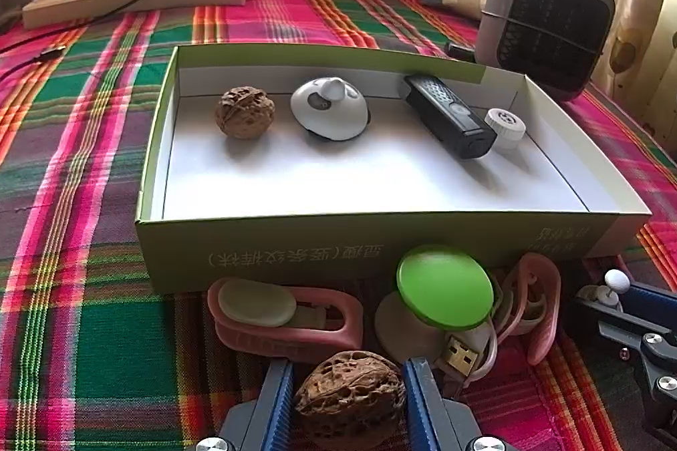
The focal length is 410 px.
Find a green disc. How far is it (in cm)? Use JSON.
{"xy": [446, 288], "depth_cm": 12.6}
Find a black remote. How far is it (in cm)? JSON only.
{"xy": [449, 119], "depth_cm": 21.4}
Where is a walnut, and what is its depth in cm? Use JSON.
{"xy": [245, 110], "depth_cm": 18.4}
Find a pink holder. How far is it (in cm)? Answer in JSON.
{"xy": [301, 345], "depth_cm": 11.8}
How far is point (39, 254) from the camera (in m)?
0.136
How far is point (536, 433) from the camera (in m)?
0.130
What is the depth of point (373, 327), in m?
0.148
